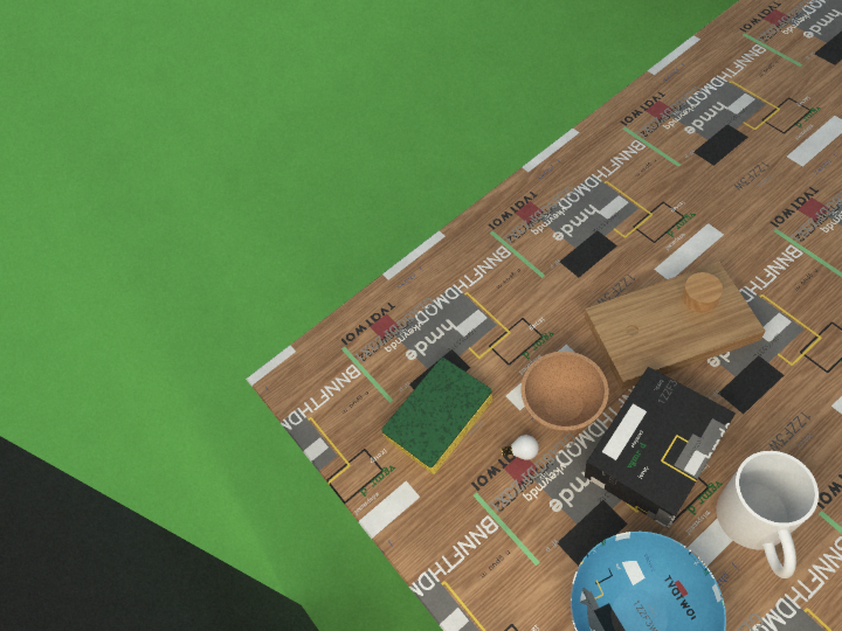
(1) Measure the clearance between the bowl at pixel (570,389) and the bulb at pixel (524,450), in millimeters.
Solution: 17 mm
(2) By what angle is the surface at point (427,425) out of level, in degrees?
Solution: 0°
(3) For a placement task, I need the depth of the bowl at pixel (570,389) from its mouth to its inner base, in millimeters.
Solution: 40 mm
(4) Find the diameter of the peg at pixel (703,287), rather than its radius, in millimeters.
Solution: 41 mm
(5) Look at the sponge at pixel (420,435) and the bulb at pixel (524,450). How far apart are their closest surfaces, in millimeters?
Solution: 43 mm
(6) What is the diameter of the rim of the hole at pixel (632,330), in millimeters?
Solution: 14 mm
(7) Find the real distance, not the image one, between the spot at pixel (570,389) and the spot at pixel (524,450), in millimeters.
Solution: 97 mm
